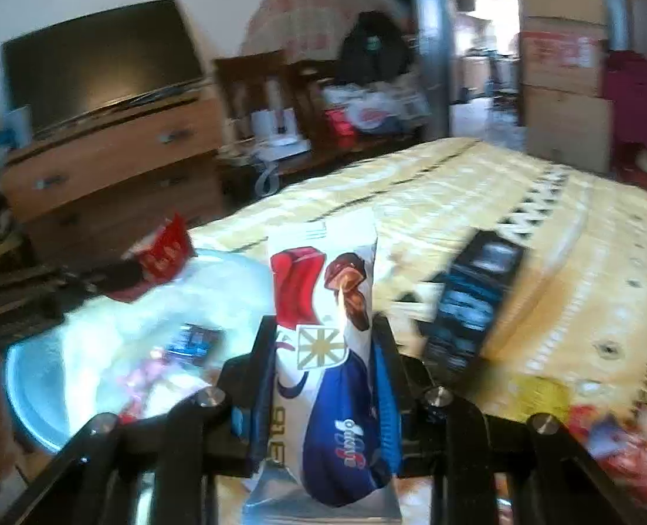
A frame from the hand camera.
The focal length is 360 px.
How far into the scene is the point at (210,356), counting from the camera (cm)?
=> 47.6cm.
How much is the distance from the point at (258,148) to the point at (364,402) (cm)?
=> 157.6cm.
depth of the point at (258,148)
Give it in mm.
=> 1538mm.
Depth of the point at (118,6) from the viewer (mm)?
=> 1107mm.
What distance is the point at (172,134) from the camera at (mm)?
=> 1067mm.
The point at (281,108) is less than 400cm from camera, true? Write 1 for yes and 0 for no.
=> 1
